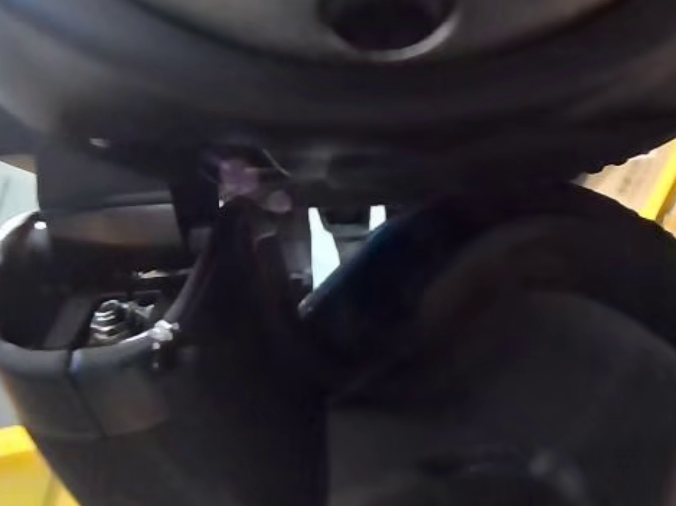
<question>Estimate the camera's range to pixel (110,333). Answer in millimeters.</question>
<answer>~49 mm</answer>
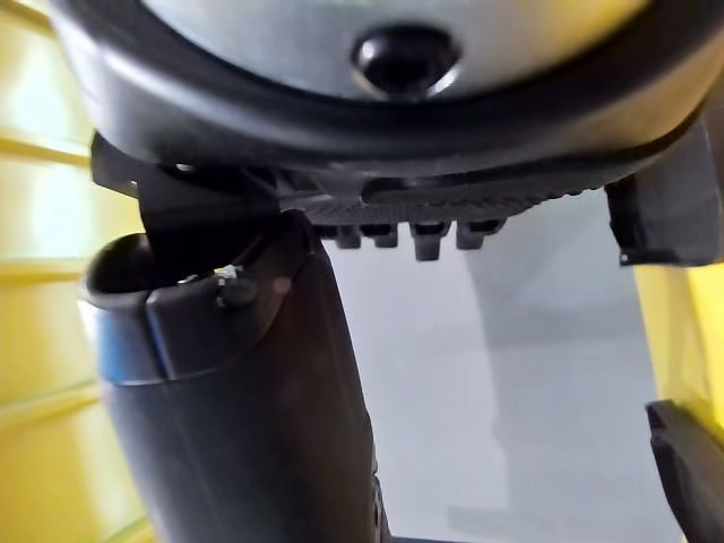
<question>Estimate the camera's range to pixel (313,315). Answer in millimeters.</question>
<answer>~51 mm</answer>
